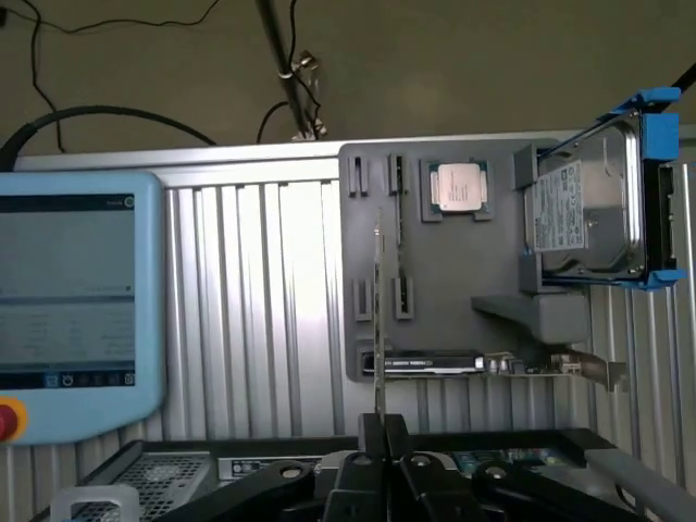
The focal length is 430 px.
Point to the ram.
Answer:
(378, 314)

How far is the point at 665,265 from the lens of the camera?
0.245m

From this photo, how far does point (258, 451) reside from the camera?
37.8 centimetres

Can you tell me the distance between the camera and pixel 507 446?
377mm

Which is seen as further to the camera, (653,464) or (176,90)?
(176,90)

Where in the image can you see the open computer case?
[326, 463]

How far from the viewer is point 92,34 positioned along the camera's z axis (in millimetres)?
1255

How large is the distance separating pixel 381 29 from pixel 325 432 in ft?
4.017

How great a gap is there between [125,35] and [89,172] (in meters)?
1.126

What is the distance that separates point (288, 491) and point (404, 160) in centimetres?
31.5

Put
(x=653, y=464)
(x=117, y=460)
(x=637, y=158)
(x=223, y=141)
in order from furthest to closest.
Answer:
(x=223, y=141)
(x=653, y=464)
(x=117, y=460)
(x=637, y=158)

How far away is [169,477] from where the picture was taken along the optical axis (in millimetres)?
340

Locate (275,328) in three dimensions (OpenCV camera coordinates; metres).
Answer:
(-0.066, 0.058, 0.396)

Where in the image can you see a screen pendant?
(72, 289)

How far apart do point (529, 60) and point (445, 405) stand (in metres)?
1.239

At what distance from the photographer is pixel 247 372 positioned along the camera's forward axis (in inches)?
15.47

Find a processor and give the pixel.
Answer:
(457, 186)

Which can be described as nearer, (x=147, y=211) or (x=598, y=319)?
(x=147, y=211)

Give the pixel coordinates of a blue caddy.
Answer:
[594,207]

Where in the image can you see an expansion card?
[480,364]

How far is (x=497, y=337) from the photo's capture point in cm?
39.3

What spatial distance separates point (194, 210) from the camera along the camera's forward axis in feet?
1.300

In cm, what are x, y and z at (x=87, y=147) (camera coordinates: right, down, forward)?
(-76.1, -34.8, 124.2)
